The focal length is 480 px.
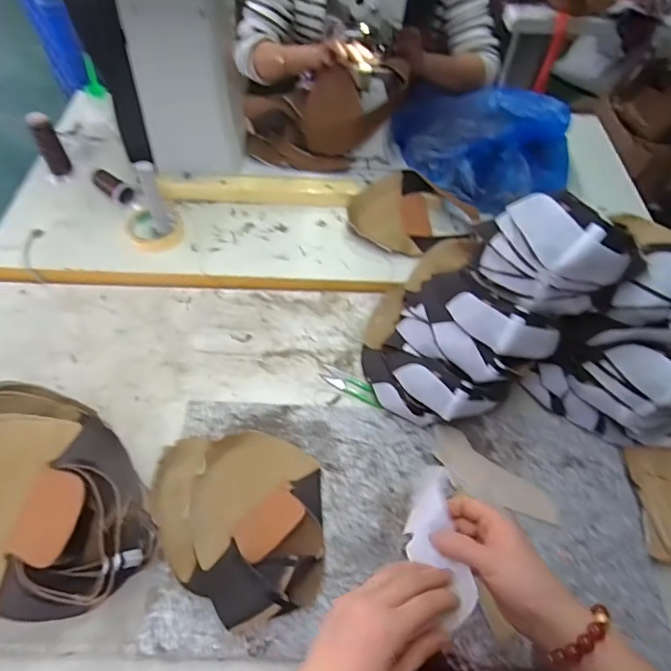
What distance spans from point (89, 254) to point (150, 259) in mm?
102

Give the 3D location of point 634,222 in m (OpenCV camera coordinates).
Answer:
(0.432, -0.163, 0.701)

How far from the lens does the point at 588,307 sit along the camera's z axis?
0.57 metres

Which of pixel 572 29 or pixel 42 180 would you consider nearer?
pixel 42 180

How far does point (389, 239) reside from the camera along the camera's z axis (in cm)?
84.8

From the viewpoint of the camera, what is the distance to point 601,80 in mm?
2057

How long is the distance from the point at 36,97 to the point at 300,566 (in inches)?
100.89

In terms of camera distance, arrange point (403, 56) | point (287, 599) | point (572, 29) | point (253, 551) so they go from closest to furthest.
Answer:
point (287, 599), point (253, 551), point (403, 56), point (572, 29)

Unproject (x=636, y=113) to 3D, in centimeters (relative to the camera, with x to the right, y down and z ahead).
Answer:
(109.9, -81.1, 176.7)

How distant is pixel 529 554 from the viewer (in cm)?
39.1

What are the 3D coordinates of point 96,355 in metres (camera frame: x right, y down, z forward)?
(-0.364, 0.031, 0.737)

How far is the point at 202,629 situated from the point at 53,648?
0.564 ft

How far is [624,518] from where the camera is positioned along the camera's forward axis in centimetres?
60.2

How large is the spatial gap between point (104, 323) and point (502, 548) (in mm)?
654

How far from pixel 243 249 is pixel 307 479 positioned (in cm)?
42.5

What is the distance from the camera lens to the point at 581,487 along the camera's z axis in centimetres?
62.7

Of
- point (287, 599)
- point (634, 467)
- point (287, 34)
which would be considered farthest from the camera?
point (287, 34)

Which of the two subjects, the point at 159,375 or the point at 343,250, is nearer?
the point at 159,375

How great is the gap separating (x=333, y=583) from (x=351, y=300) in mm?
428

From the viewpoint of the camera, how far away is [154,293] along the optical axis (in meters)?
0.80

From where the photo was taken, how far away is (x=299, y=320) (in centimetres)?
78.0

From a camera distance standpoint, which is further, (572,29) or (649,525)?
(572,29)

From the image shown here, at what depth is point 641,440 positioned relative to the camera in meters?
0.63
